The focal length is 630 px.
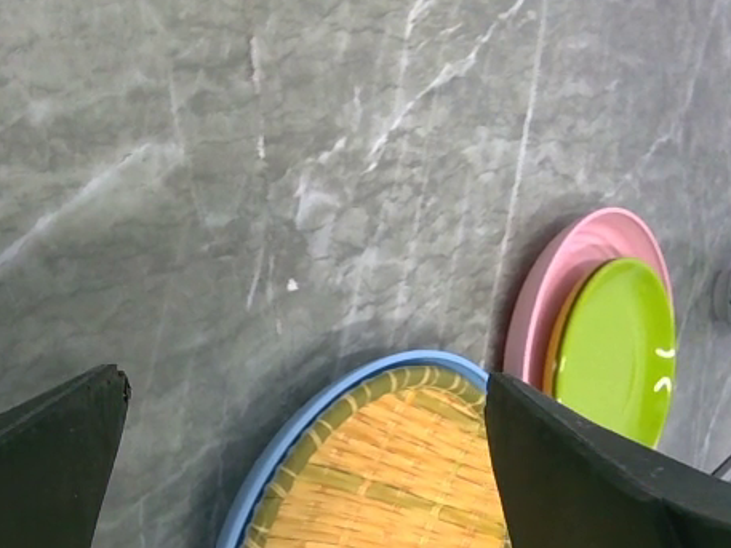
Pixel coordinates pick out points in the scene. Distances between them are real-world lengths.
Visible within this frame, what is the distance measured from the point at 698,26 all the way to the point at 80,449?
0.600 metres

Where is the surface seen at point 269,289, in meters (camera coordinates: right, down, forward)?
(-0.039, 0.007, 0.249)

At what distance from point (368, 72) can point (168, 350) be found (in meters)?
0.152

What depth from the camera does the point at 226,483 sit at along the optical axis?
0.236 metres

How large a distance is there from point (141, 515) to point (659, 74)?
484 millimetres

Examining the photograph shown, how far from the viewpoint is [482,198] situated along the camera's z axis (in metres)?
0.346

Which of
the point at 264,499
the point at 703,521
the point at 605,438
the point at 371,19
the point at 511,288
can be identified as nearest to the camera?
the point at 703,521

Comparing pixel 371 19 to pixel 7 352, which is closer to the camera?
pixel 7 352

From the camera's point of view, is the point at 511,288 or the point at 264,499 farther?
the point at 511,288

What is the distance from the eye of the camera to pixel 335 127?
0.272m

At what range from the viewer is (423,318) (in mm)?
314

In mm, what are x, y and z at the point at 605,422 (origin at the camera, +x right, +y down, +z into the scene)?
(158, 98, 415)

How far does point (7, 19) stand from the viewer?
181 millimetres

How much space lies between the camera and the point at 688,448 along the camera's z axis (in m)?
0.577

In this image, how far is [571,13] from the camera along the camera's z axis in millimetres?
407

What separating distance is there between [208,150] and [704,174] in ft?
1.641

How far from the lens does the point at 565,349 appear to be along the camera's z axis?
359 millimetres

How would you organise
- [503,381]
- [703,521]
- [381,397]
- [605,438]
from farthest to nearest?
[381,397] > [503,381] > [605,438] > [703,521]

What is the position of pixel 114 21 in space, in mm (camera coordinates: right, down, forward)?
(-82, -83, 204)

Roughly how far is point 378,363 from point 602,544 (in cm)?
16.7

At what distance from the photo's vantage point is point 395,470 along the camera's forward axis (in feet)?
0.917

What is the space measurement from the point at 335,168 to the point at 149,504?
0.503ft

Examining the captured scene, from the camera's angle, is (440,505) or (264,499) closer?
(264,499)
